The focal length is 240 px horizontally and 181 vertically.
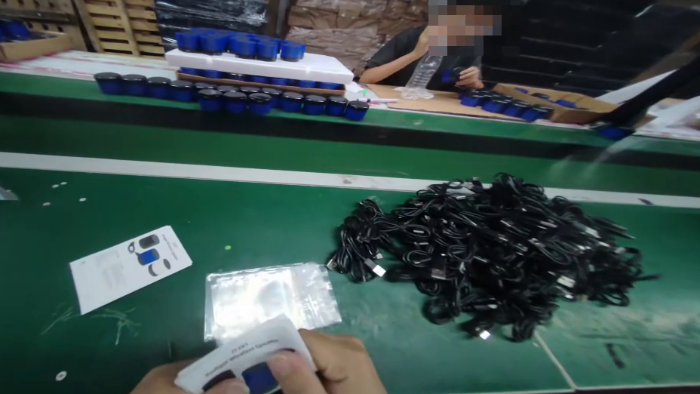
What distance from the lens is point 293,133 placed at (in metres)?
0.726

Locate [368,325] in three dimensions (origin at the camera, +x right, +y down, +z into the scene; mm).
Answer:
(14, 175, 288)

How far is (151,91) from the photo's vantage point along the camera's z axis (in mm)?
473

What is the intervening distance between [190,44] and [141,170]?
1.707ft

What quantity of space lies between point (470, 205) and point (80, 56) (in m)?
1.242

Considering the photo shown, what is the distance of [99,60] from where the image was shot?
52.4cm

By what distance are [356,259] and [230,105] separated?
542 mm

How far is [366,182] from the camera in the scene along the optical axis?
455 mm

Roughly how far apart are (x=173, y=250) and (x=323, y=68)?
704 mm

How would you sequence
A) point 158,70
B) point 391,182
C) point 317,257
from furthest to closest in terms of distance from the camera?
point 158,70 > point 391,182 > point 317,257

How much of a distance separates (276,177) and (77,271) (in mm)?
286

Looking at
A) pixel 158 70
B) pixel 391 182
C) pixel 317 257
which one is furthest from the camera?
pixel 158 70

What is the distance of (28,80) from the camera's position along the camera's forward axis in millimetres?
363

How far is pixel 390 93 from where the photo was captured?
2.940ft

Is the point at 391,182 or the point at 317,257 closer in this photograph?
the point at 317,257

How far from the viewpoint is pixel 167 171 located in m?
0.297

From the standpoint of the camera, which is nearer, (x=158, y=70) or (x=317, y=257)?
(x=317, y=257)

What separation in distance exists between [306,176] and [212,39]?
58.1cm

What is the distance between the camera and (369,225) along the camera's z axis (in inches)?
13.85

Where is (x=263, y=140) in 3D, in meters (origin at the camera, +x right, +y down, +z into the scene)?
(-0.268, -0.234, 0.682)

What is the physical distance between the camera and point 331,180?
1.406 feet

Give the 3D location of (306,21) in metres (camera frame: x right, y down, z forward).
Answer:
(-0.417, -2.479, 2.166)
